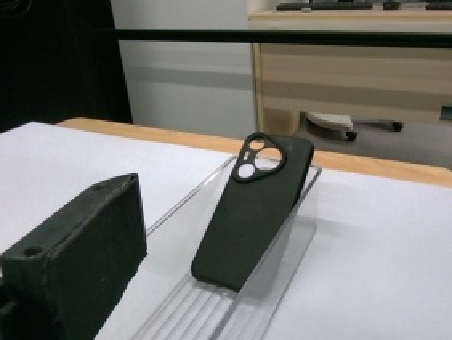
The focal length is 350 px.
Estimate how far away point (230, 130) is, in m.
1.794
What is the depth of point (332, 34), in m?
1.097
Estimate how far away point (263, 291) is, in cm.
24.3
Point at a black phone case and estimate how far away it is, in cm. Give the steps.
Position in the image: (262, 193)
Edge pixels: (221, 285), (285, 137)
Size in pixels = sqrt((285 - 221)^2 + (285 - 137)^2) = 161 px
Actual size: about 15.9 cm
Distance = focal length * actual size / size in pixels = 350 * 15.9 / 161 = 34.6 cm
